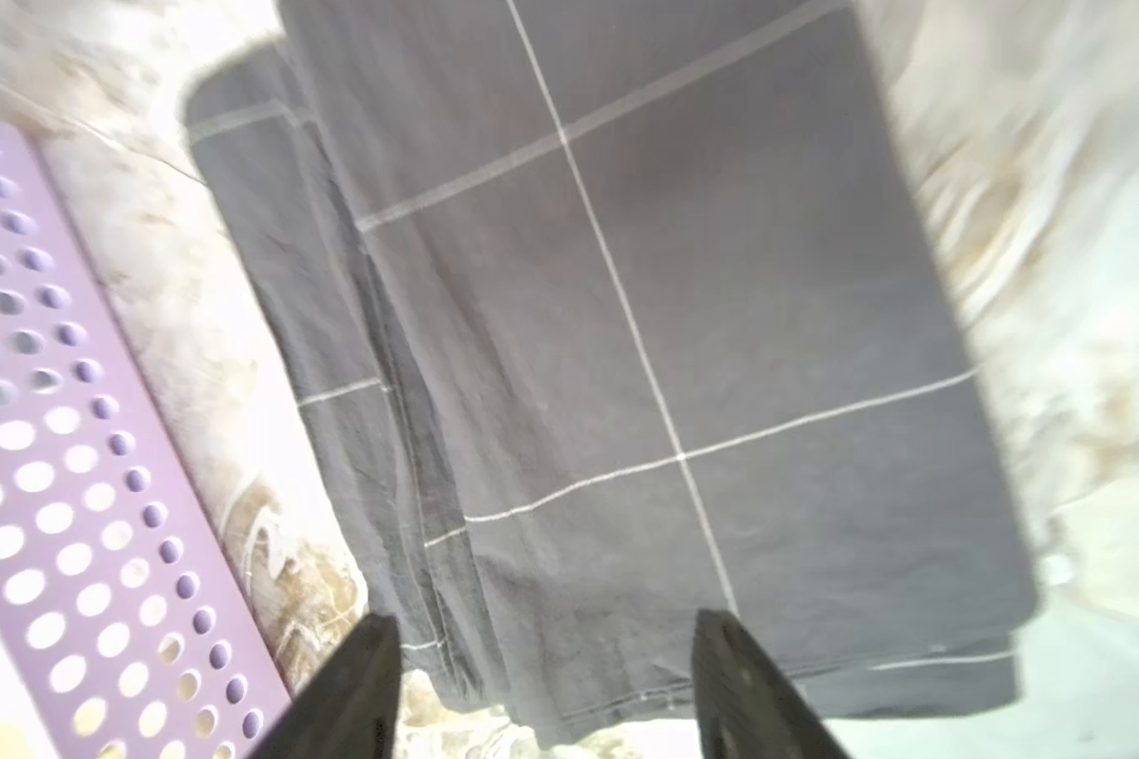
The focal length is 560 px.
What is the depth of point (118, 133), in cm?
22.3
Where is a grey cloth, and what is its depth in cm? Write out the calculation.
Pixel: (547, 165)
Edge pixels: (307, 427), (922, 236)
Span in pixels = sqrt((922 - 307)**2 + (427 - 236)**2) = 644 px
Actual span ~ 22.0 cm
Distance from the camera = focal length * actual span / span in pixels = 560 * 22.0 / 644 = 19.1 cm
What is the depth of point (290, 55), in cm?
19.7
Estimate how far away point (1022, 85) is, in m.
0.149
